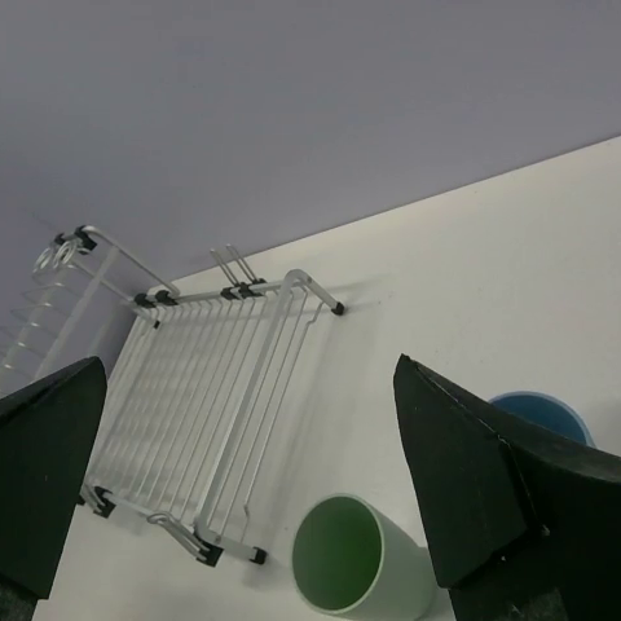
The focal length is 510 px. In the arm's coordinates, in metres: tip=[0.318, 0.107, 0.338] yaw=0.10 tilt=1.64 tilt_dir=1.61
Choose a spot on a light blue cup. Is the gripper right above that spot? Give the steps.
Light blue cup: at (537, 408)
Where the gripper would land: (583, 615)
Gap right in the picture: about 0.038 m (measured in the arm's xy plane; from this camera angle, the point appears left of the landing spot)
Gap up in the picture: about 0.094 m
Picture right, in the arm's axes = (cos(yaw), sin(yaw)) = (cos(0.10), sin(0.10)) = (0.995, 0.100)
Picture up, in the arm's axes = (-sin(yaw), cos(yaw)) = (-0.100, 0.995)
Move = gap right * picture right + gap up * picture up = 0.038 * (0.995, 0.100) + 0.094 * (-0.100, 0.995) = (0.028, 0.097) m
Target = tip + move = (0.318, 0.107) + (0.028, 0.097) = (0.346, 0.204) m
Distance to move = sqrt(0.028^2 + 0.097^2) = 0.101 m
Lined up (within 0.02 m)? 0.101 >= 0.02, so no
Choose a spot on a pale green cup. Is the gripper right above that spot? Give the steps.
Pale green cup: at (360, 568)
Where the gripper would land: (583, 615)
Gap right in the picture: about -0.141 m
Gap up in the picture: about 0.048 m
Picture right, in the arm's axes = (cos(yaw), sin(yaw)) = (cos(0.10), sin(0.10)) = (0.995, 0.100)
Picture up, in the arm's axes = (-sin(yaw), cos(yaw)) = (-0.100, 0.995)
Move = gap right * picture right + gap up * picture up = -0.141 * (0.995, 0.100) + 0.048 * (-0.100, 0.995) = (-0.145, 0.034) m
Target = tip + move = (0.318, 0.107) + (-0.145, 0.034) = (0.173, 0.141) m
Distance to move = sqrt((-0.145)^2 + 0.034^2) = 0.149 m
Lined up (within 0.02 m)? 0.149 >= 0.02, so no
